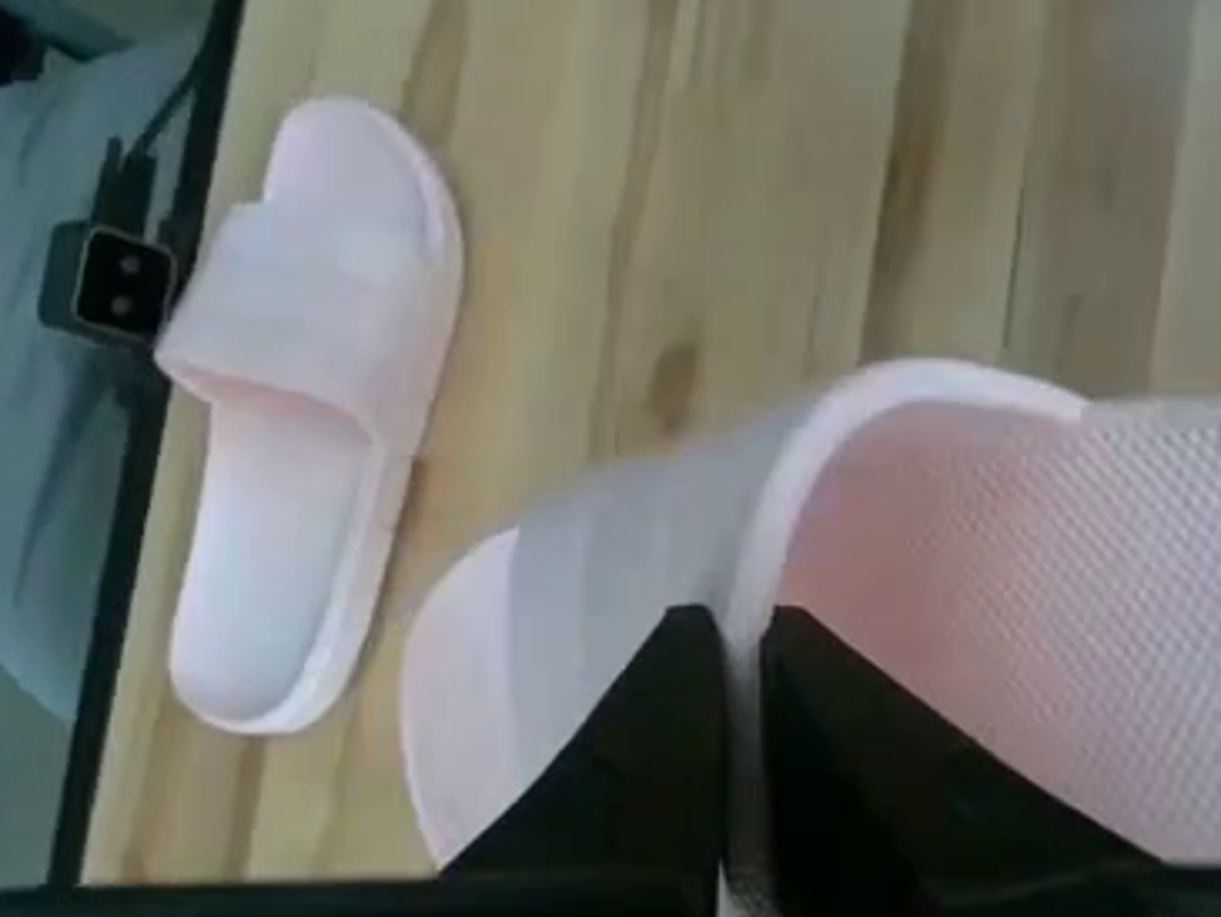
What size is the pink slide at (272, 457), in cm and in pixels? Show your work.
Physical span ≈ 24.3 cm
Endpoints: (201, 715), (370, 109)
Apparent span = √((370 − 201)² + (715 − 109)²) = 629 px
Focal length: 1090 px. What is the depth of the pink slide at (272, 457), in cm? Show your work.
Distance = focal length × physical span / apparent span = 1090 × 24.3 / 629 = 42.1 cm
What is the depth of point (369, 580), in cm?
41.4
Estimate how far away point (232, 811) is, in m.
0.447
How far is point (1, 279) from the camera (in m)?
0.767
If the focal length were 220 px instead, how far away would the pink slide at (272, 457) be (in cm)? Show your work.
Distance = focal length × physical span / apparent span = 220 × 24.3 / 629 = 8.5 cm
